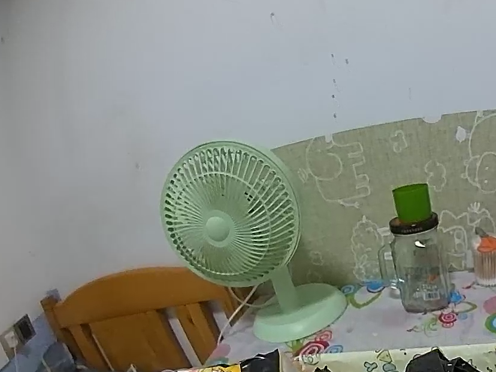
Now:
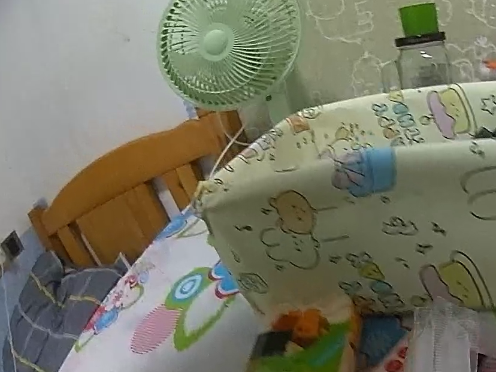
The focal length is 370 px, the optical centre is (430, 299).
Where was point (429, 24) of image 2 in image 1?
[423, 209]
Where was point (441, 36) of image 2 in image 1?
[434, 222]
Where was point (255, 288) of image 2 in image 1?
out of view
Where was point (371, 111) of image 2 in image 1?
[363, 367]
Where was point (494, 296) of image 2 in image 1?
out of view
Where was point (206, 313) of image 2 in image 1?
out of view
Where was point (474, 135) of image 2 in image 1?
out of view
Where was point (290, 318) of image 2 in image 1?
out of view
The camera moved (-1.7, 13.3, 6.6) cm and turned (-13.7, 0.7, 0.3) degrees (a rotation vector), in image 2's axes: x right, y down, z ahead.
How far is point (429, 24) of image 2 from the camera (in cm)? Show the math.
Match in image 1: (423, 209)
Lens distortion: too large to triangulate
Depth by eye ≈ 40.2 cm
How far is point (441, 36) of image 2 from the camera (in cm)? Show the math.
Match in image 1: (434, 222)
Lens distortion: too large to triangulate
Depth by eye ≈ 41.1 cm
